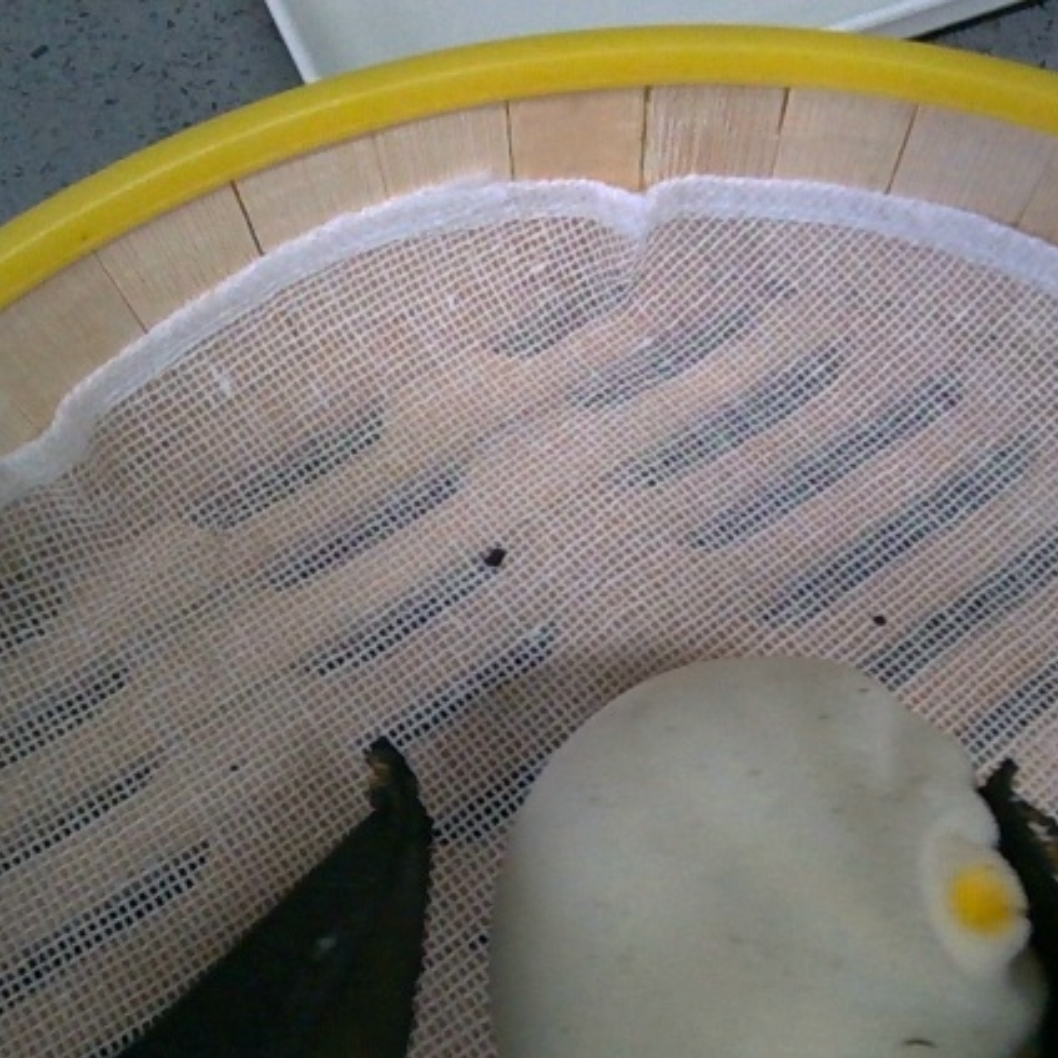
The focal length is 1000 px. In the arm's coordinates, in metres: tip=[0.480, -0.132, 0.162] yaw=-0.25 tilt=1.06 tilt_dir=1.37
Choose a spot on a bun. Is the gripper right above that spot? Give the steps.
Bun: pixel (764, 946)
Spot straight below the gripper: (684, 823)
Error right in the picture ≈ 0.005 m
Error up in the picture ≈ -0.017 m
Picture right, in the arm's axes = (cos(yaw), sin(yaw)) = (cos(-0.25), sin(-0.25)) = (0.969, -0.247)
Picture up, in the arm's axes = (-sin(yaw), cos(yaw)) = (0.247, 0.969)
Move = error right · picture right + error up · picture up = 0.005 · (0.969, -0.247) + (-0.017) · (0.247, 0.969) = (0.001, -0.018) m
New position = tip + move = (0.480, -0.132) + (0.001, -0.018) = (0.481, -0.150) m
Distance to move = √(0.001² + (-0.018)²) = 0.018 m
Lined up (within 0.02 m)? 0.018 < 0.02, so yes
